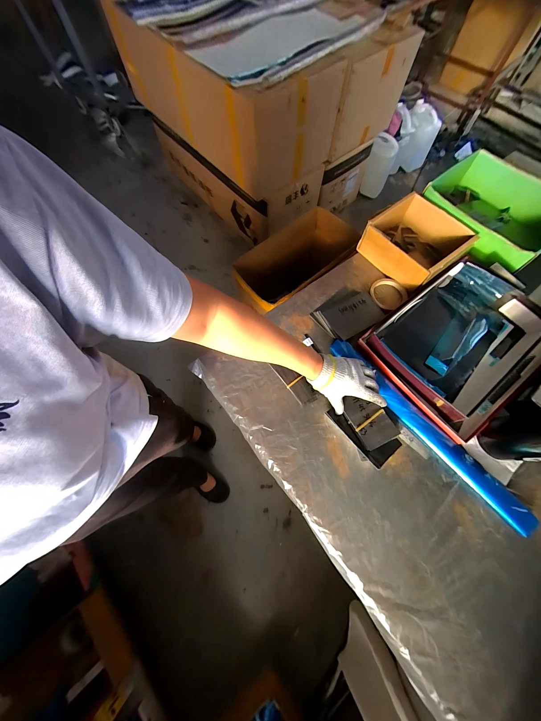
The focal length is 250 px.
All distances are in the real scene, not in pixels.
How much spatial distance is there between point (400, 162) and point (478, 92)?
0.598 metres

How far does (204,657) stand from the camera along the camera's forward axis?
92.6 centimetres

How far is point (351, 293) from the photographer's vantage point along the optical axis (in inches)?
24.21

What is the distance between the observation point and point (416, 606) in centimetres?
40.8

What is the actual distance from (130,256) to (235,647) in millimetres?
1390

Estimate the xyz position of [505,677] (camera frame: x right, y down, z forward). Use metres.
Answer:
(0.363, 0.490, 0.383)

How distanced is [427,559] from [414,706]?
326 mm

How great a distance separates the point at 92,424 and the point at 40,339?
0.410 ft

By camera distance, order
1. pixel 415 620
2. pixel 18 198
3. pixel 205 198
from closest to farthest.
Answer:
1. pixel 18 198
2. pixel 415 620
3. pixel 205 198

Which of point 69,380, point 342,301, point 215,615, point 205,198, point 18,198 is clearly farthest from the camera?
point 205,198

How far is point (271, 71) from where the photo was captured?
3.354ft

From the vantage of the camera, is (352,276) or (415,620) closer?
(415,620)

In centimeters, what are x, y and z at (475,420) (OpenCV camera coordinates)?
(41.9, 12.3, 50.7)

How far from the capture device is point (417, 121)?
4.917ft

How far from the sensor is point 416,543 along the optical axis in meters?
0.440

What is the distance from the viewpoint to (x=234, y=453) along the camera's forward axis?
1.217 metres

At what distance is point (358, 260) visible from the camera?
2.166ft

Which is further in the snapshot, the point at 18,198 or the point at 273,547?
the point at 273,547

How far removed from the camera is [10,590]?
0.917 metres

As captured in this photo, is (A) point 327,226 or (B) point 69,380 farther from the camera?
(A) point 327,226

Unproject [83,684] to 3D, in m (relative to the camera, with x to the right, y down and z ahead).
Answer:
(-0.596, 1.029, 0.788)

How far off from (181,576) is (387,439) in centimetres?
112.5

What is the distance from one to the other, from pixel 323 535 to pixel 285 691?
0.957 meters
